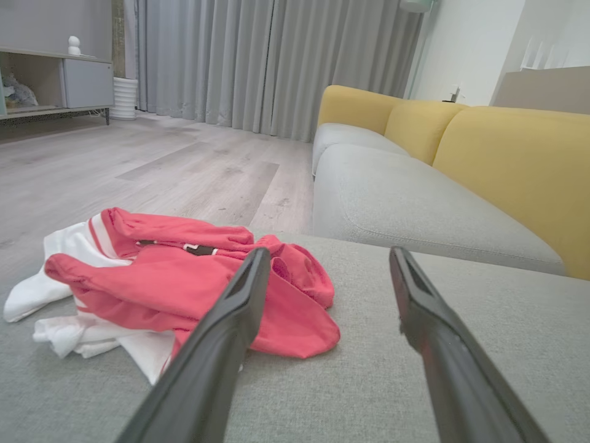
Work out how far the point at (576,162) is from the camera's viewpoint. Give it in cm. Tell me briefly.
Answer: The depth of the point at (576,162) is 68.9 cm.
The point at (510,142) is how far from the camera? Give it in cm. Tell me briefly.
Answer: The point at (510,142) lies at roughly 96.6 cm from the camera.
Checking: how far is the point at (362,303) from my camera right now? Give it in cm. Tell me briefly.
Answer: The distance between the lens and the point at (362,303) is 29.1 cm.
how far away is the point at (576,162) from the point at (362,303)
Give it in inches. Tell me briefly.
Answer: The point at (362,303) and the point at (576,162) are 31.7 in apart.
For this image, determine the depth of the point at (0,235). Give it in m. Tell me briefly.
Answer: The distance between the lens and the point at (0,235) is 0.996 m.
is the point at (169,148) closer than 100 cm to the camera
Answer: no
